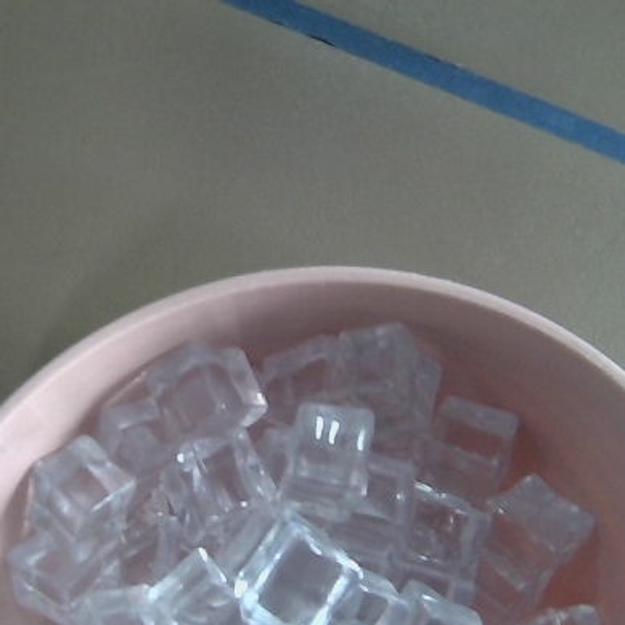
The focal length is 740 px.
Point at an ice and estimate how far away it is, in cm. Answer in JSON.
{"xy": [290, 587], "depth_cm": 17.6}
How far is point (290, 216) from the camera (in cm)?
26.5
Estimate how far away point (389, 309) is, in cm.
18.2
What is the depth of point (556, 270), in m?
0.268
